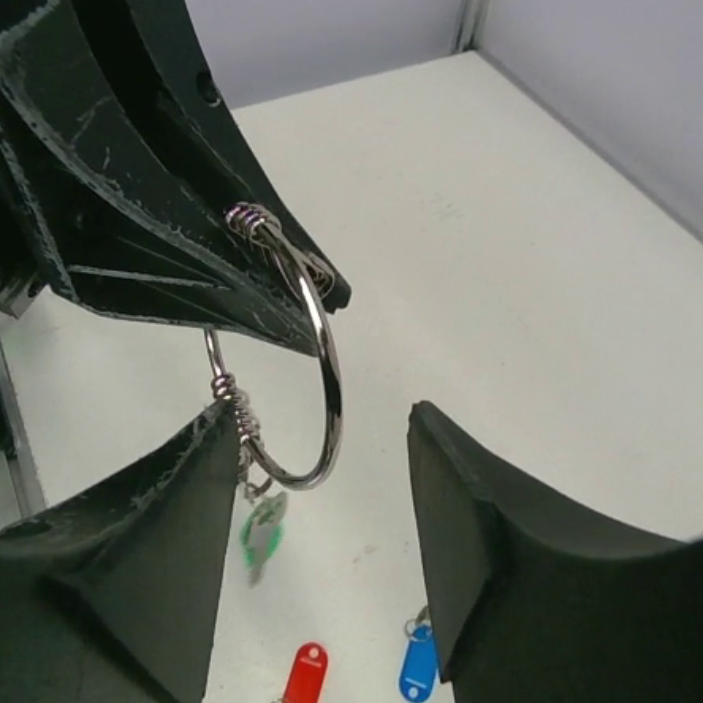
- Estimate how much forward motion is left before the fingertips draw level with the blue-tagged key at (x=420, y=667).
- 0.4 inches.
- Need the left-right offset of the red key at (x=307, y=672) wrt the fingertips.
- 0.5 inches left.
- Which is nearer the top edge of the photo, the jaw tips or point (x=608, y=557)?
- The jaw tips.
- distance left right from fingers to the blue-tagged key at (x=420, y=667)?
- 2.4 inches right.
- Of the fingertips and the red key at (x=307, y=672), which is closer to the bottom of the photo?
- The red key at (x=307, y=672).
